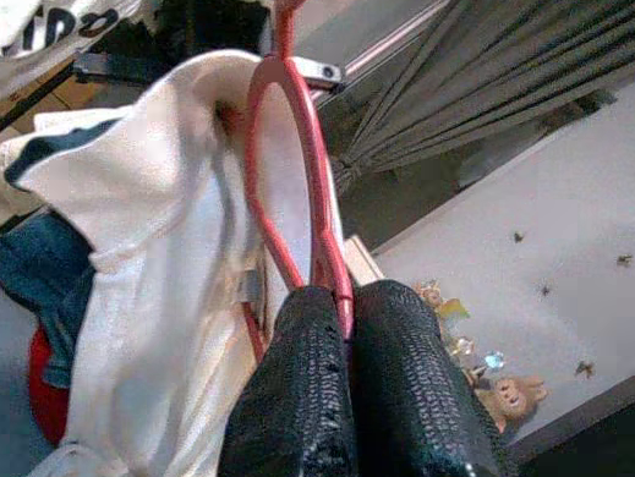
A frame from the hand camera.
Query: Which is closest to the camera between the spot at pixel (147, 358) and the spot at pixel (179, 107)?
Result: Should be the spot at pixel (179, 107).
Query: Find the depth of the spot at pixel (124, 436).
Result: Looks like 9.5 in.
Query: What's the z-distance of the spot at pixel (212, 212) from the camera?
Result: Looks like 8.0 in.
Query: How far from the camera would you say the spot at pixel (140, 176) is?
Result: Maybe 7.7 in.
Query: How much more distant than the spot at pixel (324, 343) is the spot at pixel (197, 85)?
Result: by 4.3 in
